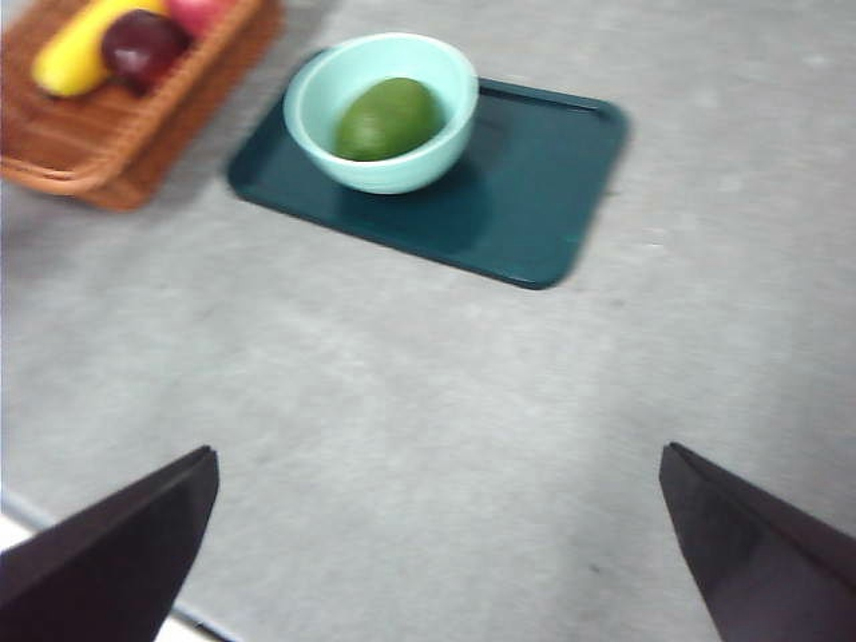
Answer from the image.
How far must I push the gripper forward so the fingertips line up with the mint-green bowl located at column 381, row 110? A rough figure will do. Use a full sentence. The along-axis distance from the fingertips to the mint-green bowl located at column 381, row 110 works out to 31 cm.
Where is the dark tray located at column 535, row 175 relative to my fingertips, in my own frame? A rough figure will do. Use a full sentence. My fingers reach the dark tray located at column 535, row 175 once I move 7 cm to the right, 1 cm up and 32 cm forward.
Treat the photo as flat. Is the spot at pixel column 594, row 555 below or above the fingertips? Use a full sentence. In the photo, the spot at pixel column 594, row 555 is below the fingertips.
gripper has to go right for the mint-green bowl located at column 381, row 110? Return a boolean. False
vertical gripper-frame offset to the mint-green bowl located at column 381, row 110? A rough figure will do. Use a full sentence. Viewed through the wrist-mounted camera, the mint-green bowl located at column 381, row 110 is displaced vertically from the gripper's boresight by 6 cm up.
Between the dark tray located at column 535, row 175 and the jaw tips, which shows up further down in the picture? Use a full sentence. The jaw tips are further down in the picture.
